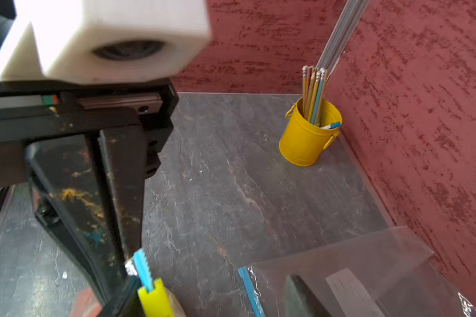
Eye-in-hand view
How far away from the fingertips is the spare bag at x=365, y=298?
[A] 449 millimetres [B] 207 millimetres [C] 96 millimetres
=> A
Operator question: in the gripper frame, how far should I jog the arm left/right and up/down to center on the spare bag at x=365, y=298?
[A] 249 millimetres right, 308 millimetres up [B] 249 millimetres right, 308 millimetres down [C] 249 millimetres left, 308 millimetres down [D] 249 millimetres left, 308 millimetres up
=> B
